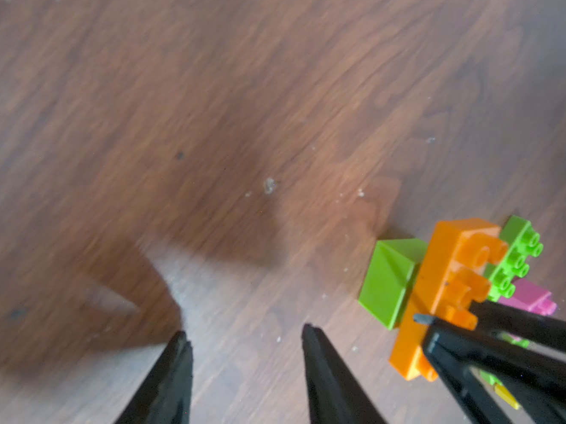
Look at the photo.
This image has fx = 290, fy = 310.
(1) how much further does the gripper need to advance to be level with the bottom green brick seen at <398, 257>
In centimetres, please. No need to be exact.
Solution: 3 centimetres
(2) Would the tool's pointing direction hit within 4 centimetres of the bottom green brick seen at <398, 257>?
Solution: no
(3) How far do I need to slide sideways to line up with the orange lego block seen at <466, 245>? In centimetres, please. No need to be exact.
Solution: 8 centimetres right
